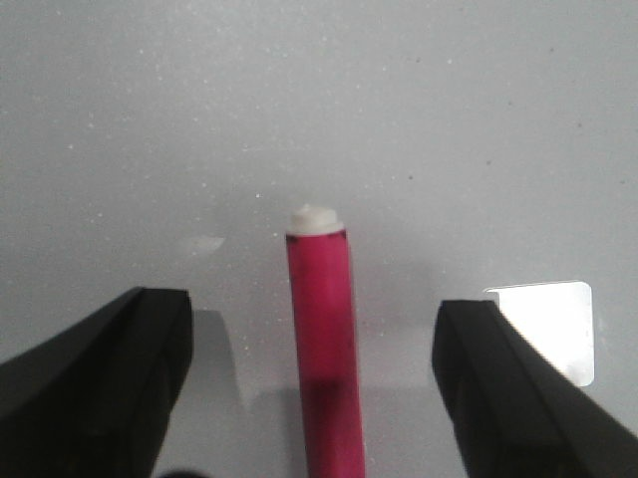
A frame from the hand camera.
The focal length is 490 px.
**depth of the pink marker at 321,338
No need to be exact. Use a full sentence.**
In this image, the depth of the pink marker at 321,338 is roughly 12 cm.

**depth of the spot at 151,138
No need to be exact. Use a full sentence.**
In this image, the depth of the spot at 151,138 is roughly 13 cm.

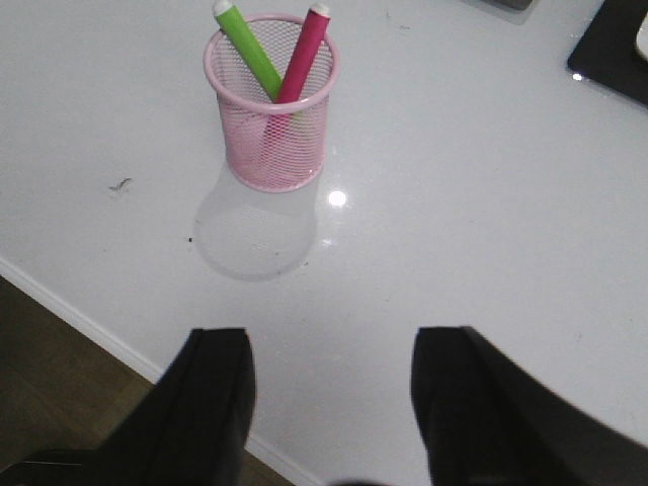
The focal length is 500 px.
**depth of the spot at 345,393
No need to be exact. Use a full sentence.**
In this image, the depth of the spot at 345,393 is roughly 32 cm.

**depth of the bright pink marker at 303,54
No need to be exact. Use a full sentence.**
In this image, the depth of the bright pink marker at 303,54 is roughly 33 cm.

